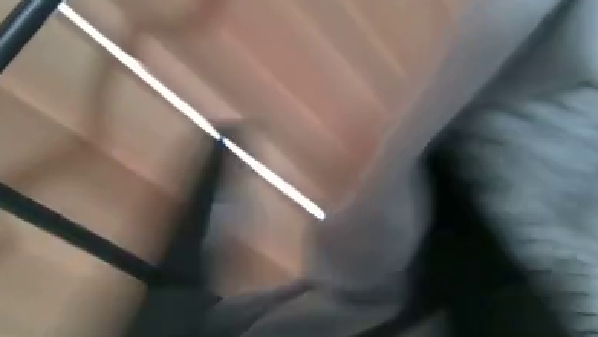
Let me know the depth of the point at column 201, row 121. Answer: About 697 millimeters
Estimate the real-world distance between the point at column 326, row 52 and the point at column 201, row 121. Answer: About 231 millimeters
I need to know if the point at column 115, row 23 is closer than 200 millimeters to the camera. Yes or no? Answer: No
